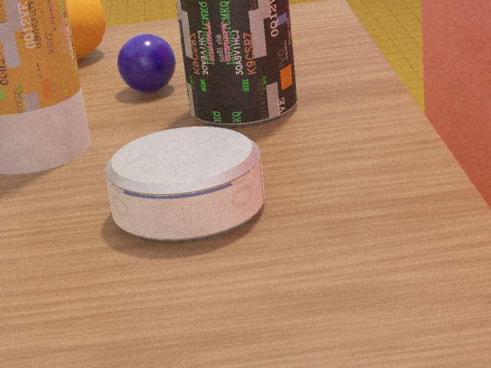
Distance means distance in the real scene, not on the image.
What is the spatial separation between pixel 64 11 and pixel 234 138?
14.8 centimetres

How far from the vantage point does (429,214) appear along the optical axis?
1.803 ft

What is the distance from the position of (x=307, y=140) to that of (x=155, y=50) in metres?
0.15

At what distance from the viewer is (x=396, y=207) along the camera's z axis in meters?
0.56

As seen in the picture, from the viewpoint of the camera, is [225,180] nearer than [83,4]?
Yes

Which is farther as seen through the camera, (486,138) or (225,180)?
(486,138)

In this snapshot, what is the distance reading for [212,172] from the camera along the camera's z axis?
540mm

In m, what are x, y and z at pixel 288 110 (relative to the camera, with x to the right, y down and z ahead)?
(0.028, -0.049, 0.695)

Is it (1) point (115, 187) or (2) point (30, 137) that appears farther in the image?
(2) point (30, 137)

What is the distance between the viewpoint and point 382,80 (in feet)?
2.44

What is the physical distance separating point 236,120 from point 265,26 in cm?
6.5

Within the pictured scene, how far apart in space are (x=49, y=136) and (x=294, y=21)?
0.32m

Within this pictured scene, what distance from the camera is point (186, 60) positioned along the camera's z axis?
68.7 cm

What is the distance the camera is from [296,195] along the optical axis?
586mm

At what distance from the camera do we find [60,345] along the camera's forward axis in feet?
1.54

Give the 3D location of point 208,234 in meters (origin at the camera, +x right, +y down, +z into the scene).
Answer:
(-0.019, 0.027, 0.543)

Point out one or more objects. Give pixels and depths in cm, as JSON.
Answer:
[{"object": "ball", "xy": [146, 63], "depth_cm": 74.5}]

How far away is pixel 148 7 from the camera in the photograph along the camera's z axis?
3585mm
